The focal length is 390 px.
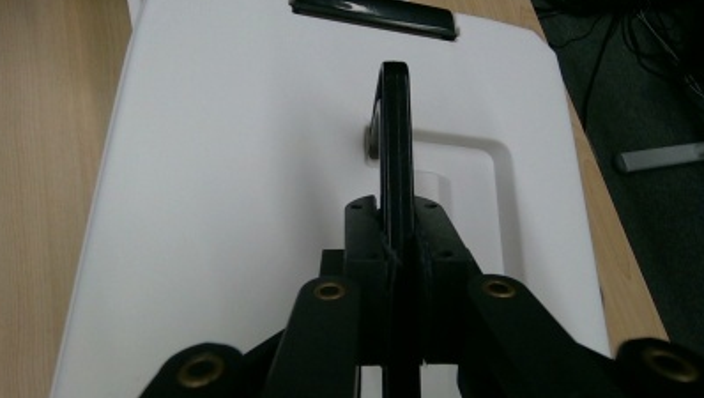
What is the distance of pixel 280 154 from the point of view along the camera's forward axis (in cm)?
13.5

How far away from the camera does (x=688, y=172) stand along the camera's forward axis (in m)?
1.333

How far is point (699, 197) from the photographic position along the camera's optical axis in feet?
4.297

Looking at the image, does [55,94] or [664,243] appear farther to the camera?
[664,243]

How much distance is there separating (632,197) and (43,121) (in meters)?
1.506

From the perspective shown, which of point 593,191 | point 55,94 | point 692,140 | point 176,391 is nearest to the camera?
point 176,391

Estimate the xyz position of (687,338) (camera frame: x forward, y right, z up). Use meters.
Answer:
(1.139, 1.015, -0.424)

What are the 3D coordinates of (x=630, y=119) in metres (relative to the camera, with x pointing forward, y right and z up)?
(1.346, 0.994, 0.284)

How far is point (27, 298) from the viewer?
28.8 cm

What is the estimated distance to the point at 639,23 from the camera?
58.96 inches

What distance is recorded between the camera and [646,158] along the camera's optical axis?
1.257 metres

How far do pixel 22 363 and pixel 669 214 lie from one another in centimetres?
163.1

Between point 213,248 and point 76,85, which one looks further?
point 76,85

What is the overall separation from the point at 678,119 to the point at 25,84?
72.53 inches

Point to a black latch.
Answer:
[370,9]

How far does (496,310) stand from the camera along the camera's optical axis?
61mm

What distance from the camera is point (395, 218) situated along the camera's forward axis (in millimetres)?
85

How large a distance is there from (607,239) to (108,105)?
1.688ft
